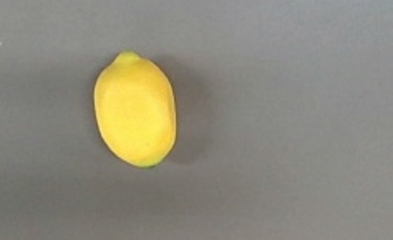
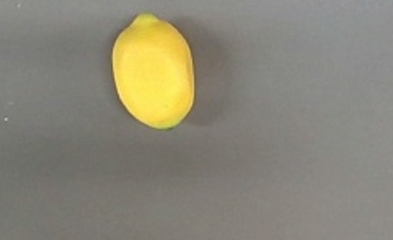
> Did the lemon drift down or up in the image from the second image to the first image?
Down
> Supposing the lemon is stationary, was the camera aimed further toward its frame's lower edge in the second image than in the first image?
Yes
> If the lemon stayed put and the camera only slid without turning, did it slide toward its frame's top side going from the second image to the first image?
Yes
